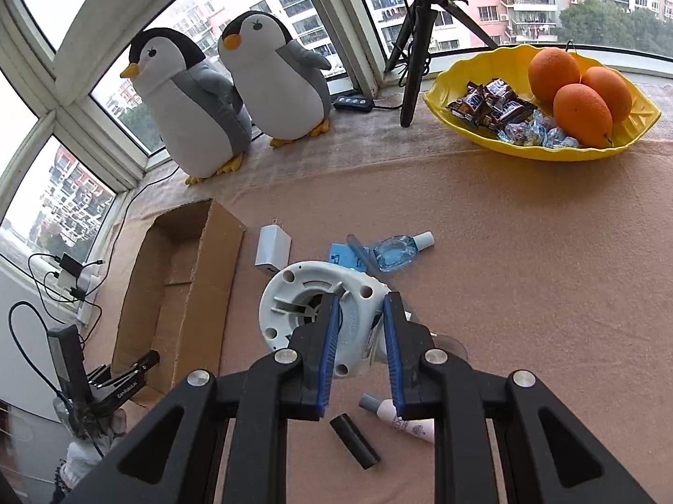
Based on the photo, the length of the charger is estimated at 52mm.
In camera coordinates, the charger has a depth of 291mm.
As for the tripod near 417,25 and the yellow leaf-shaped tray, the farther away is the yellow leaf-shaped tray.
